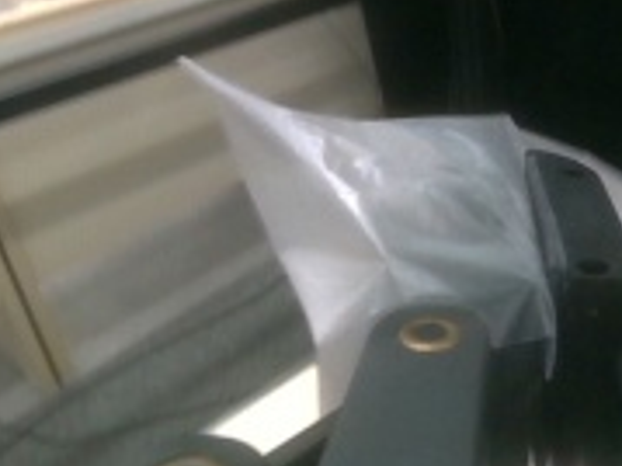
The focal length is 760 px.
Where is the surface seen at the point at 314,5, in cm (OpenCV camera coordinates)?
(0.8, -38.9, 128.0)

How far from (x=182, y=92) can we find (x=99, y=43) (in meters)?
0.220

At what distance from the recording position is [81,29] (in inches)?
55.34

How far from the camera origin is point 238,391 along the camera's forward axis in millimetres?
1580

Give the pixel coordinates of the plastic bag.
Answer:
[439,210]

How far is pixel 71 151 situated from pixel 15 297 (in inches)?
11.63

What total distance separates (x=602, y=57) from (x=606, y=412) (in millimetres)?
1454

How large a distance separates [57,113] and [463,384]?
4.928 feet

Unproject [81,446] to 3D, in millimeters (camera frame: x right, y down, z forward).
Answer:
(-411, 390, 1525)

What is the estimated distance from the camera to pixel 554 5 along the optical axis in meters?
1.427

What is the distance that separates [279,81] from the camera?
68.94 inches

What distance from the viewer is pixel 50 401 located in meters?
1.637

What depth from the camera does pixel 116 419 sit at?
1571mm

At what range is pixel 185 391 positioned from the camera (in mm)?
1604

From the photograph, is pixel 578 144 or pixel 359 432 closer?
pixel 359 432

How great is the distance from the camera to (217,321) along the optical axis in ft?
5.779

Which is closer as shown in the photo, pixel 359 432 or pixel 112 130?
pixel 359 432
